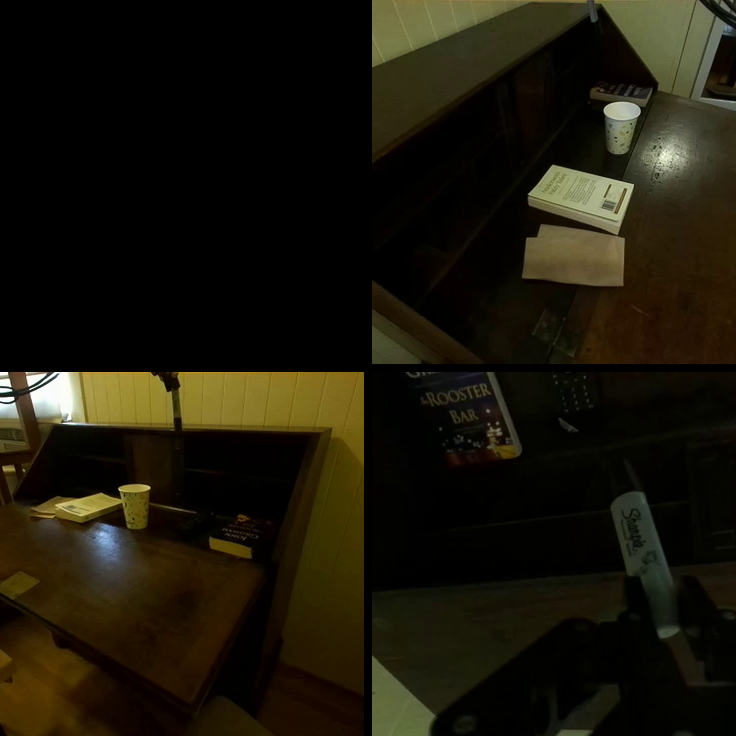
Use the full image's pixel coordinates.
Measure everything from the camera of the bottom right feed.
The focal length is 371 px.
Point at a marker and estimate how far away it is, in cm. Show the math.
Location: (635, 529)
Opposite edges: (625, 572), (665, 559)
Size in the image = √((665 - 625)² + (572 - 559)²) = 42 px
Actual size ≈ 2.1 cm
Distance from the camera = focal length · actual size / size in the image = 371 · 2.1 / 42 = 18.6 cm
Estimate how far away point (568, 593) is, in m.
0.32
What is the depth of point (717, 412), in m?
0.45
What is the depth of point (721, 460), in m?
0.42
